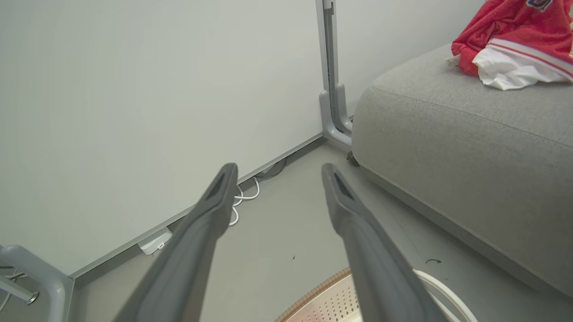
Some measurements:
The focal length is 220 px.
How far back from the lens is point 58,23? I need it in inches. About 14.4 inches
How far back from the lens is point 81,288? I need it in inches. About 23.9 inches
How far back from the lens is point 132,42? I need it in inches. About 17.3 inches
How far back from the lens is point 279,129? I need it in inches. About 29.1 inches
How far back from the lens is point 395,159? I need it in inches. About 19.6 inches
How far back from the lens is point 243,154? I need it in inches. About 27.7 inches
